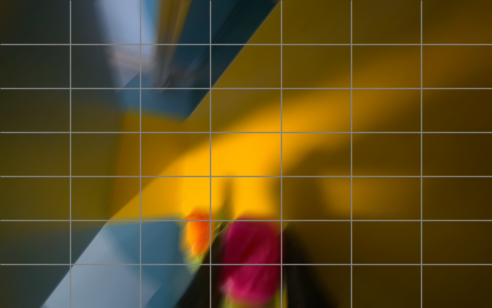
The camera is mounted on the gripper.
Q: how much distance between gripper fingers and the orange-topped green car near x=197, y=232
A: 67 millimetres
